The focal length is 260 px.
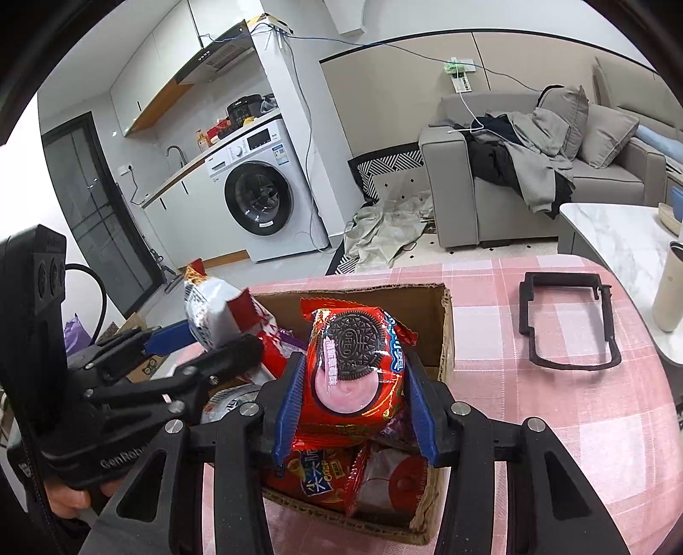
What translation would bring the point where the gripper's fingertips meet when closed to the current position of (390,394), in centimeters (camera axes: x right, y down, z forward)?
(1.4, 0.2, -3.1)

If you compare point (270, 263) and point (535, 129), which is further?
point (270, 263)

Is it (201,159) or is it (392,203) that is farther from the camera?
(392,203)

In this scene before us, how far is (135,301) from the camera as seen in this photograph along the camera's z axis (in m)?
2.08

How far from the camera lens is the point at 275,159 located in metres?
1.48

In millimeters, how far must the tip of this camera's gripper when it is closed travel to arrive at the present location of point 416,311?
103

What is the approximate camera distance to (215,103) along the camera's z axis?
1.69m

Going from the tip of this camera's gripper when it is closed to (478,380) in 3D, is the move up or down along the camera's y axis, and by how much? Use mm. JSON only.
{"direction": "down", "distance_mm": 51}

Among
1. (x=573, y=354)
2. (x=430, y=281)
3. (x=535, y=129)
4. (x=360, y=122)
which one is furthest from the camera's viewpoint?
(x=360, y=122)

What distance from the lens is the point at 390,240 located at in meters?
1.70

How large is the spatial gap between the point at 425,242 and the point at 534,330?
1404 mm

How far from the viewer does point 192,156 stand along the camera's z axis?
2.08m

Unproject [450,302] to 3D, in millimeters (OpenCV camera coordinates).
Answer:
(69, 5, 180)

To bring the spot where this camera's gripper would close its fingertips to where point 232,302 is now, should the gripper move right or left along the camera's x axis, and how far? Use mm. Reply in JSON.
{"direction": "left", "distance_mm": 74}

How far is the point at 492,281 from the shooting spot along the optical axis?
13.50 inches

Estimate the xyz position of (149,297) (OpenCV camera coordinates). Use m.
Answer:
(-2.242, 0.017, 2.241)

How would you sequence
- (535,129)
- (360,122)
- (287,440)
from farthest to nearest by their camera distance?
(360,122), (535,129), (287,440)

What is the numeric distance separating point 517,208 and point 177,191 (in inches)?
103.03

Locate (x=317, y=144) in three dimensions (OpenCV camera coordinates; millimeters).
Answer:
(-245, -1022, 1558)

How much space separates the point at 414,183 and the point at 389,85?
90.0 centimetres

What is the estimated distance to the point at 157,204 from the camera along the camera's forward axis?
201.1cm

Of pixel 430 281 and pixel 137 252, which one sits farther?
pixel 137 252

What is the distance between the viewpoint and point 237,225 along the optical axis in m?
1.98

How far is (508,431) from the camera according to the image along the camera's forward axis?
0.07 m

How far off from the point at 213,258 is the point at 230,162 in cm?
112.8

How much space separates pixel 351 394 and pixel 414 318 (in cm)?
13.6

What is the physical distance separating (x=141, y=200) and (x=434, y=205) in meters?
2.90
